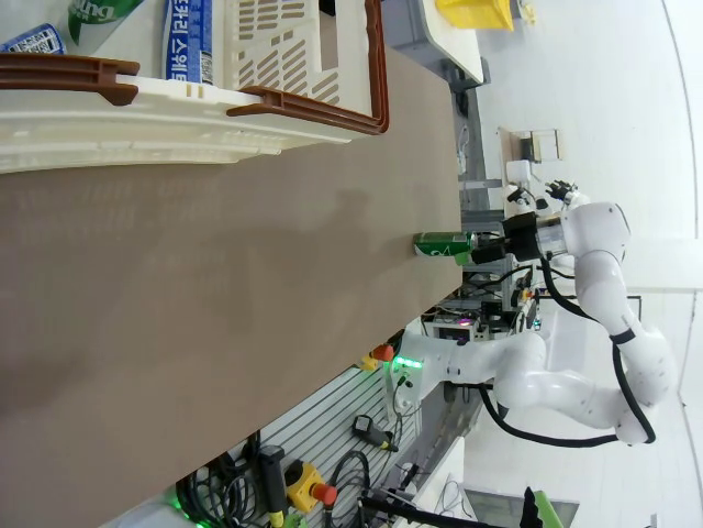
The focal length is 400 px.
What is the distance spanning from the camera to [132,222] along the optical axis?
250 millimetres

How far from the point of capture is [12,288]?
6.94 inches

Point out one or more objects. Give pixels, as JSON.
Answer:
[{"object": "blue can", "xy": [189, 37]}]

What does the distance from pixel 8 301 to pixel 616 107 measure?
2.847 meters

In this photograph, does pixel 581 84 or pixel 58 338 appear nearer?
pixel 58 338

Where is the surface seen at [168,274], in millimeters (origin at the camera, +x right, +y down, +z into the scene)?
(-137, 3, 278)

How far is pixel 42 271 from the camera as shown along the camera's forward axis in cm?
19.4

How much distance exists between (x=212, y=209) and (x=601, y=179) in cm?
258.9

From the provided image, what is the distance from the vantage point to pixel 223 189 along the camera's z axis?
0.318m

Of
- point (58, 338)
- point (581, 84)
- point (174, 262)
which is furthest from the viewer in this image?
point (581, 84)

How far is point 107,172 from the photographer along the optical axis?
0.751 feet

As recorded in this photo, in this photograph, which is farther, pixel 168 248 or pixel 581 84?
pixel 581 84

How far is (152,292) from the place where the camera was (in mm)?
267

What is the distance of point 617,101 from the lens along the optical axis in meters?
1.992

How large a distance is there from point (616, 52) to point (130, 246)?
2.874 metres

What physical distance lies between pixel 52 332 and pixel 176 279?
106 mm

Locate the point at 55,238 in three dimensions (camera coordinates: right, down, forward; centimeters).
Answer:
(-18.5, -2.0, 20.1)

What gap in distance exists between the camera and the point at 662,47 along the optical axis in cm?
171.6
